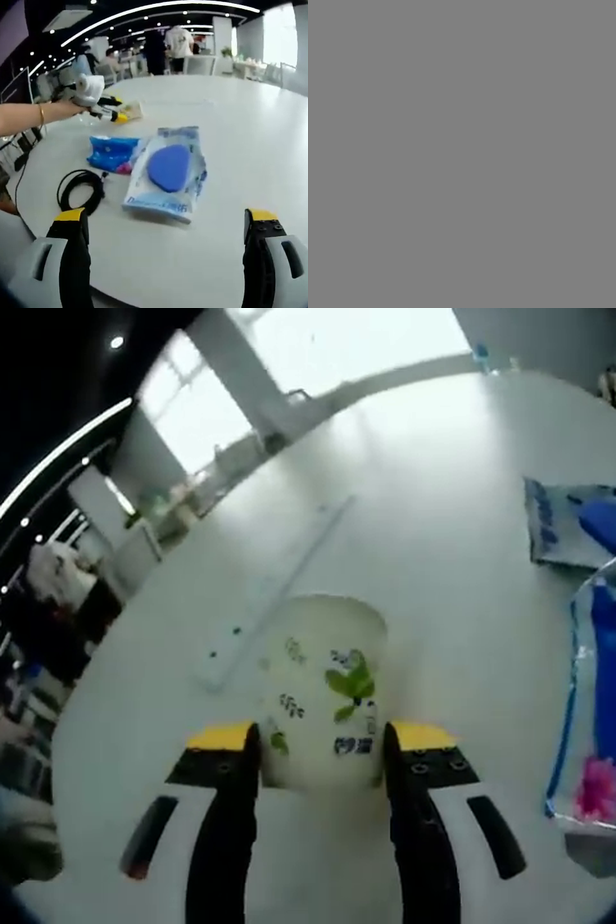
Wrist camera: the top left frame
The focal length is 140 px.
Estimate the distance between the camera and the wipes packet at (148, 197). about 0.199 m
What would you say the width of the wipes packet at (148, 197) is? about 0.128 m
